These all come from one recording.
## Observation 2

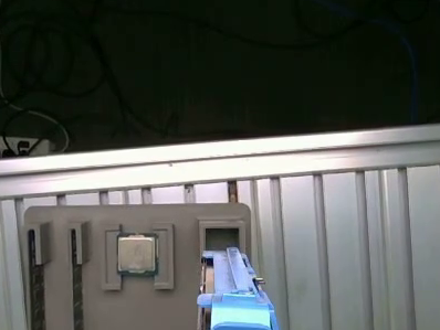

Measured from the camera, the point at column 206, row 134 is 126 centimeters away.
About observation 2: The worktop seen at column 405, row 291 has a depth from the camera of 41 centimeters.
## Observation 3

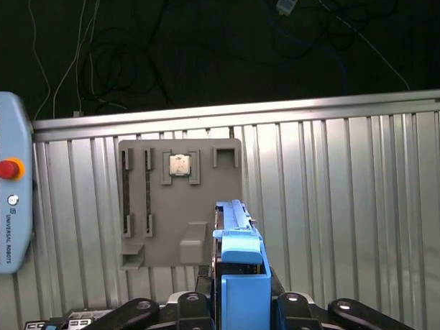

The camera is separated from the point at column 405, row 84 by 135 centimeters.
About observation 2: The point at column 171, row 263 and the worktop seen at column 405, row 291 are 22 centimeters apart.
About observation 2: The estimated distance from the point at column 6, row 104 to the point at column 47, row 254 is 100 centimeters.
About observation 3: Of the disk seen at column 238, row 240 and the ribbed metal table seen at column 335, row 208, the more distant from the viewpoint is the ribbed metal table.
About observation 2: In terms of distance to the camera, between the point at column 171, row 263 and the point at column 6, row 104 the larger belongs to the point at column 6, row 104.
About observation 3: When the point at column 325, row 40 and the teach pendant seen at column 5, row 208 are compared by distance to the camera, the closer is the teach pendant seen at column 5, row 208.
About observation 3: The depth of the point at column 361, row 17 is 133 centimeters.
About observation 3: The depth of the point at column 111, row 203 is 49 centimeters.
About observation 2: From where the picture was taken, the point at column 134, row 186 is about 40 centimeters away.
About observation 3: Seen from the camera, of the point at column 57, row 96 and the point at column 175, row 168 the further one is the point at column 57, row 96.
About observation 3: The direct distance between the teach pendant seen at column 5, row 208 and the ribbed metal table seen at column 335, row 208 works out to 55 centimeters.
